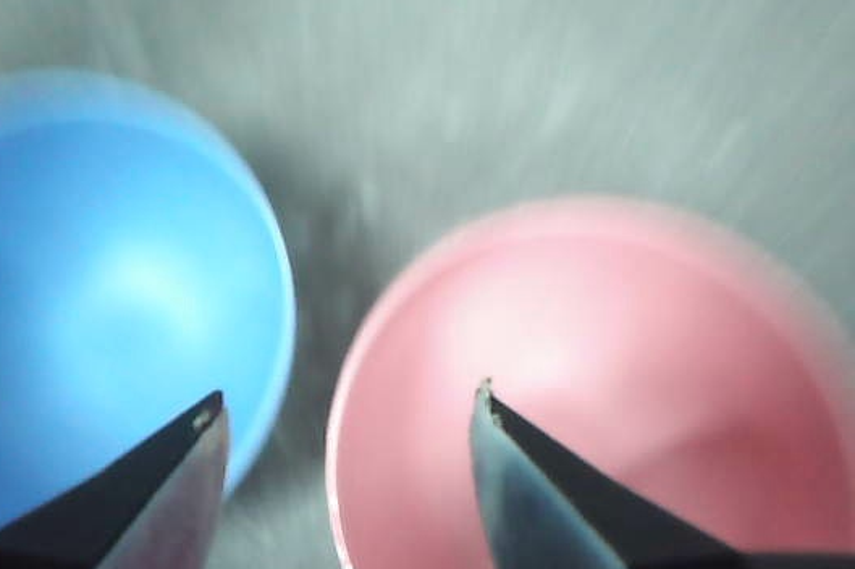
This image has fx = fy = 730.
State whether the blue bowl at pixel 31,303 appears left or right of the gripper.
A. right B. left
B
State whether the red bowl at pixel 597,417 appears left or right of the gripper.
A. left B. right
B
how much further does the gripper need to advance to be level with the red bowl at pixel 597,417
A. 35 centimeters B. 20 centimeters C. 11 centimeters D. 6 centimeters
C
What is the depth value of the blue bowl at pixel 31,303?
A. 19 centimeters B. 14 centimeters C. 27 centimeters D. 10 centimeters
C
